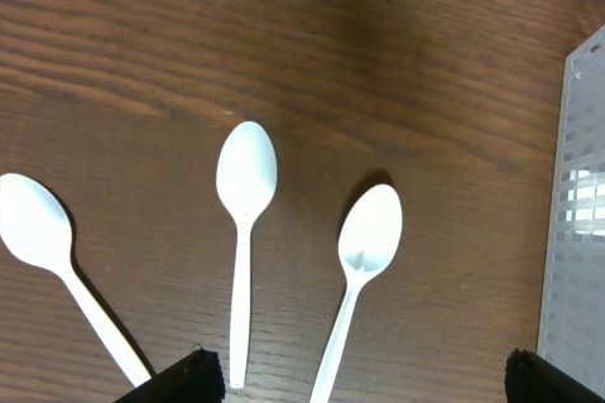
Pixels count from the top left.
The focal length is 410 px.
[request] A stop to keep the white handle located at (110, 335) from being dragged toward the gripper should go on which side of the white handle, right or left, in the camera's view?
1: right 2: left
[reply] 1: right
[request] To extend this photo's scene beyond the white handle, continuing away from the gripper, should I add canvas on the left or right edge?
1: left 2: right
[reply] 1: left
